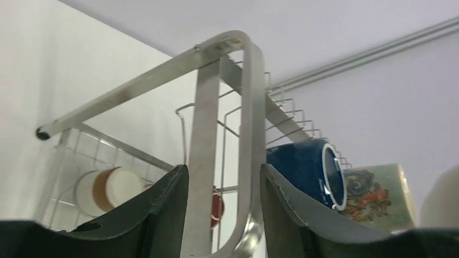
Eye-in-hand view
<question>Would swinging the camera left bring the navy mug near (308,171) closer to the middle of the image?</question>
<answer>no</answer>
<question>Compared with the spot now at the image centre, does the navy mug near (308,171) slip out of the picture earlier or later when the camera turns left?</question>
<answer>earlier</answer>
